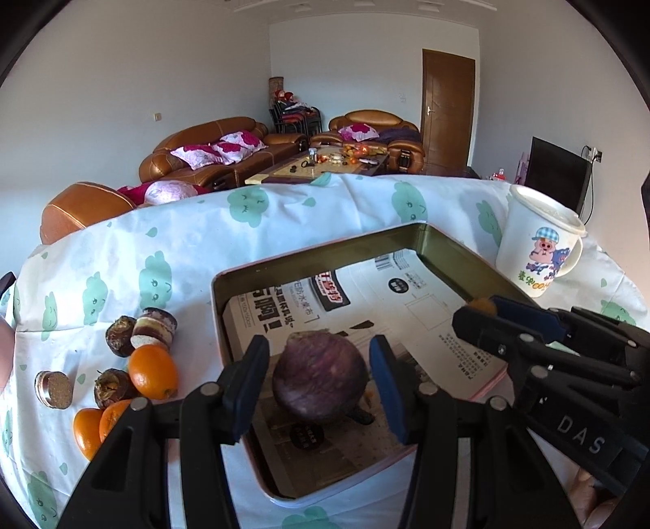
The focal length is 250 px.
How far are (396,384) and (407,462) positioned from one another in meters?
0.074

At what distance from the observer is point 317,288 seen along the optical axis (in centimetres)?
20.9

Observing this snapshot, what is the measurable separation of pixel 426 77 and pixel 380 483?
4.610 metres

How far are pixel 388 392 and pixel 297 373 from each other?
0.040 metres

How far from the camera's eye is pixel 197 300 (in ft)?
0.688

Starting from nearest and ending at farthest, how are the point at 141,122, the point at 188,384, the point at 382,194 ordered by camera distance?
1. the point at 188,384
2. the point at 382,194
3. the point at 141,122

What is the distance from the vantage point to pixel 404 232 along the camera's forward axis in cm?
22.3

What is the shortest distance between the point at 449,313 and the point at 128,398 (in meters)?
0.259

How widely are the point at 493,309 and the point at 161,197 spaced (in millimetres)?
1344

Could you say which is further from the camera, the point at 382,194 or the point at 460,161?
the point at 460,161

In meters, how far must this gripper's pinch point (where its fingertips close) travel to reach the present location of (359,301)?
0.082

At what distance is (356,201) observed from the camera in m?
0.253

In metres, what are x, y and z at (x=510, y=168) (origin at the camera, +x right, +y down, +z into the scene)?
(2.276, -1.298, 2.057)

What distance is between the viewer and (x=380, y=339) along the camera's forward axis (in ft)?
0.354

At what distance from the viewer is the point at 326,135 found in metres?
3.089

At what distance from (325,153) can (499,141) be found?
2.456 m

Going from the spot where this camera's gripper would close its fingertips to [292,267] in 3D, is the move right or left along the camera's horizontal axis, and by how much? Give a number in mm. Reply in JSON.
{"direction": "left", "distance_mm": 20}

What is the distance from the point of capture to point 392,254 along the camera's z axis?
23.6 cm

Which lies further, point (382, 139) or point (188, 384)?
point (382, 139)

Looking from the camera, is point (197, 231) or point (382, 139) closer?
point (197, 231)

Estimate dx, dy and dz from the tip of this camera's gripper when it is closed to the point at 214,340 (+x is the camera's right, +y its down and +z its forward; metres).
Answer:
(-0.080, 0.014, 0.048)

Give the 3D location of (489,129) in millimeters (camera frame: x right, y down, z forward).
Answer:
(2508, -2176, 2500)

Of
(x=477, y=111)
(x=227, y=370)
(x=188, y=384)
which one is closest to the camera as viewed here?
(x=227, y=370)

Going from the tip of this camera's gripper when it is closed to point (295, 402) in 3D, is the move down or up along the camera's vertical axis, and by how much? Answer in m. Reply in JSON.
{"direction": "down", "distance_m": 0.019}

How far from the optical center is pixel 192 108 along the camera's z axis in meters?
2.196

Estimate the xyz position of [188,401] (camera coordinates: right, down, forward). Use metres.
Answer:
(-0.042, 0.040, 0.066)

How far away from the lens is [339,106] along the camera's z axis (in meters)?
3.432
